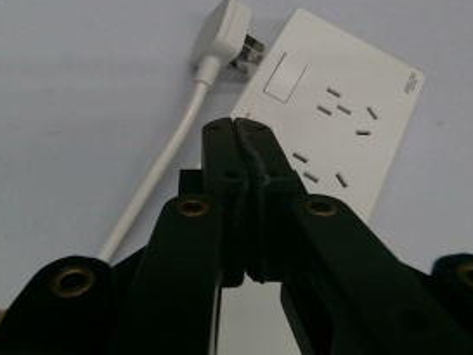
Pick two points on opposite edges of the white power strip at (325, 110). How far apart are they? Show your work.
Real span: about 8.3 cm
Opposite edges: (255, 73), (396, 148)
Span in the image = sqrt((396 - 255)^2 + (148 - 73)^2) = 160 px
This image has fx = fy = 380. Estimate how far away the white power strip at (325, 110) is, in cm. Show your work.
Distance from the camera = focal length * real span / span in the image = 380 * 8.3 / 160 = 19.7 cm
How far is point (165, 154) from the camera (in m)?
0.188
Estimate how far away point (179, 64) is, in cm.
22.7
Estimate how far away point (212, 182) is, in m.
0.085
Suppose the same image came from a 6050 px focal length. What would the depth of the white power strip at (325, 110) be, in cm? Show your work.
Distance from the camera = focal length * real span / span in the image = 6050 * 8.3 / 160 = 313.8 cm
